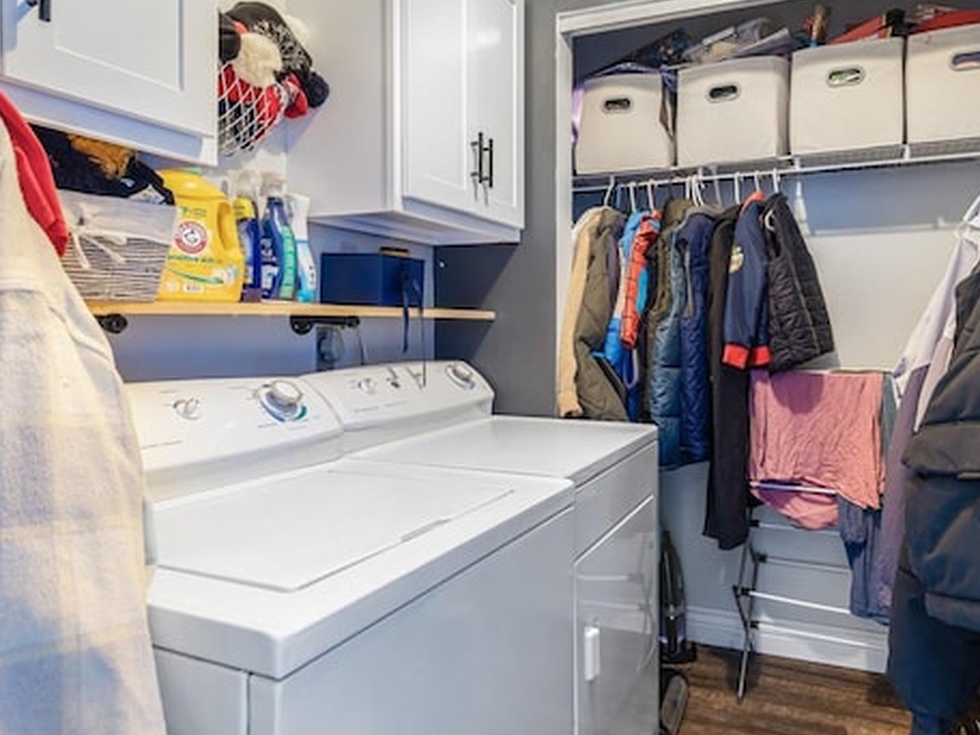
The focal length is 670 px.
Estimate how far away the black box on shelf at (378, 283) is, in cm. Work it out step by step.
Endpoints: (320, 276), (423, 281)
True size ≈ 30.1 cm
Size in pixels = √((423 − 320)² + (281 − 276)²) = 103 px
Depth = focal length × true size ÷ size in pixels = 670 × 30.1 ÷ 103 = 195.8 cm
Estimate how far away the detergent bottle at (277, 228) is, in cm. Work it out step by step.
Endpoints: (274, 173), (286, 300)
True size ≈ 30.2 cm
Size in pixels = √((286 − 274)² + (300 − 173)²) = 128 px
Depth = focal length × true size ÷ size in pixels = 670 × 30.2 ÷ 128 = 158.1 cm
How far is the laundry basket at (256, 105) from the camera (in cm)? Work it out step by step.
Endpoints: (231, 64), (231, 156)
True size ≈ 21.4 cm
Size in pixels = 156 − 64 = 92 px
Depth = focal length × true size ÷ size in pixels = 670 × 21.4 ÷ 92 = 155.8 cm
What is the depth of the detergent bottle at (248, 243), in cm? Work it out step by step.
Endpoints: (243, 172), (255, 300)
True size ≈ 29.1 cm
Size in pixels = √((255 − 243)² + (300 − 172)²) = 129 px
Depth = focal length × true size ÷ size in pixels = 670 × 29.1 ÷ 129 = 151.1 cm
